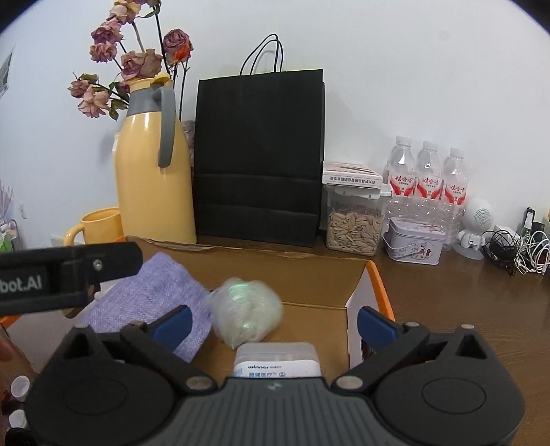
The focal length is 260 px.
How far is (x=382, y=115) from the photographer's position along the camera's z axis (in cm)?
44.8

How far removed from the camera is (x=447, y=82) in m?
0.371

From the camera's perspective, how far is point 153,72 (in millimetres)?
349

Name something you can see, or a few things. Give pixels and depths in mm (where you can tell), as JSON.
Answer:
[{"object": "cardboard box", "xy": [309, 271], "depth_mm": 283}, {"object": "purple cloth", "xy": [151, 291]}, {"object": "pale ball", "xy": [245, 307]}]

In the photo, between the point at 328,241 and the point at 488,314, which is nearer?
the point at 488,314

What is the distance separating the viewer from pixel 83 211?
755 mm

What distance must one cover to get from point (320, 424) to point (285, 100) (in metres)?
0.450

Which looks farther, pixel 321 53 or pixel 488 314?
pixel 321 53

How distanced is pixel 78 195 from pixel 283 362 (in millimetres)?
981

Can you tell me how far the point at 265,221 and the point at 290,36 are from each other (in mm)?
421

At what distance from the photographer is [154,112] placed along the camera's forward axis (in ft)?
1.078

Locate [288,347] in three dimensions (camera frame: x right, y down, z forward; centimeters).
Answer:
(0.9, 7.6, 18.3)

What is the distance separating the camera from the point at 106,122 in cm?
59.7

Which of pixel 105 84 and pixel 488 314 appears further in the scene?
pixel 105 84

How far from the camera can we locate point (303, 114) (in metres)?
0.385

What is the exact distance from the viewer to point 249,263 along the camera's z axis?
292mm

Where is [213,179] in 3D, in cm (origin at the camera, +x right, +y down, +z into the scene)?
(-12.1, -13.3, 47.6)

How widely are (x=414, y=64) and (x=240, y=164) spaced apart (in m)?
0.438
